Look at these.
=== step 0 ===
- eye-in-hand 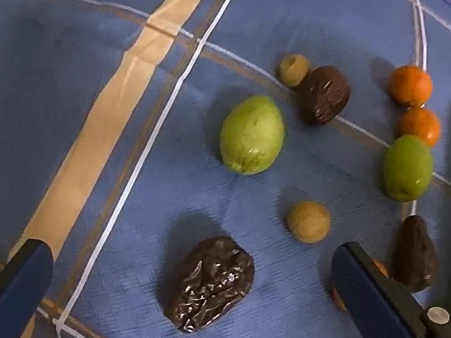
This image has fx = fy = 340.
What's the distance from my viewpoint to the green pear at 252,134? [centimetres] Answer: Its depth is about 18.9 cm.
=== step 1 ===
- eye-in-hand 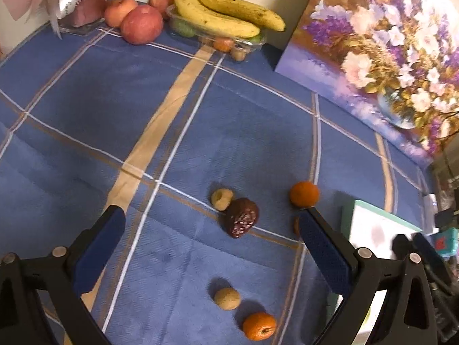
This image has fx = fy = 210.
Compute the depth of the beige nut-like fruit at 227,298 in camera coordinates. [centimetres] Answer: Depth: 16.6 cm.
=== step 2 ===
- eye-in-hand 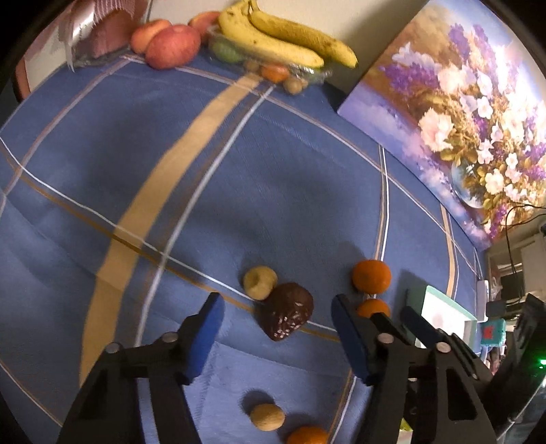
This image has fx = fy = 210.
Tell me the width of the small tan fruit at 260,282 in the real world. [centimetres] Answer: Just about 2.3 cm.
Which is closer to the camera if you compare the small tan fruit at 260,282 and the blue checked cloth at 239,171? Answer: The small tan fruit is closest.
